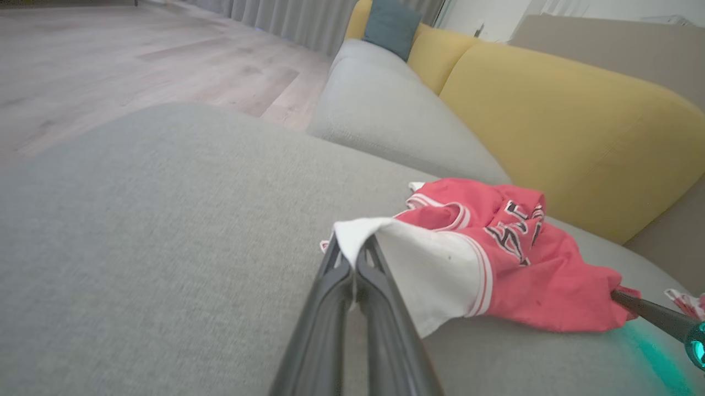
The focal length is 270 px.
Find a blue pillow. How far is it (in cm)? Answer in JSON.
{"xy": [392, 22], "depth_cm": 233.8}
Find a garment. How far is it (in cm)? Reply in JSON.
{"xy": [549, 295], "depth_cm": 27.1}
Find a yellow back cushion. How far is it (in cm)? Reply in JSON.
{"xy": [591, 135], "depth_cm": 59.7}
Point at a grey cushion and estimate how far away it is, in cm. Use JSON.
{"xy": [169, 215], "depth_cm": 21.1}
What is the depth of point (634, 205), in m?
0.62
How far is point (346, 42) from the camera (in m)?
2.19
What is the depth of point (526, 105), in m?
0.82
